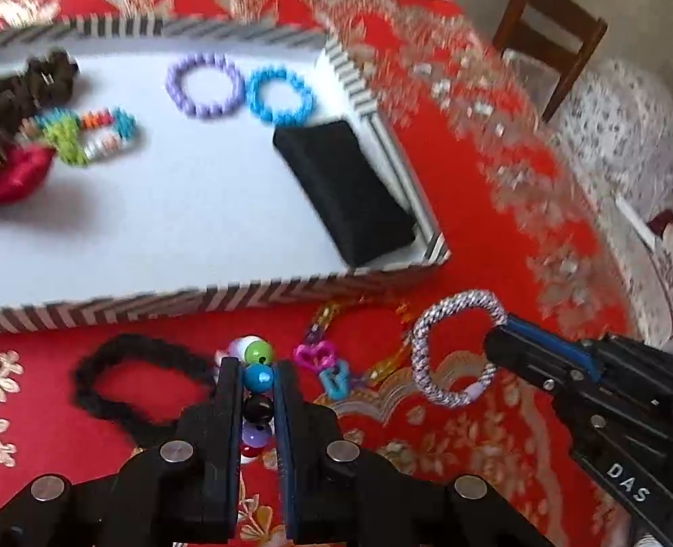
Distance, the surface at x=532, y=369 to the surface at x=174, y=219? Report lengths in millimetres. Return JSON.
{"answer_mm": 203}
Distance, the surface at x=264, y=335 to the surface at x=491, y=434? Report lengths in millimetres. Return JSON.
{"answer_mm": 171}
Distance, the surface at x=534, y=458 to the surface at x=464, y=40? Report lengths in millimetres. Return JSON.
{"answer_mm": 512}
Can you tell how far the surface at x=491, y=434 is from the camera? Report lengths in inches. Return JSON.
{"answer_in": 10.2}
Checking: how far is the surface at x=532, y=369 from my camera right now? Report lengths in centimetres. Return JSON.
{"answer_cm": 16.9}
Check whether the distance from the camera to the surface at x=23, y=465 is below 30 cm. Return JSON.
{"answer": true}
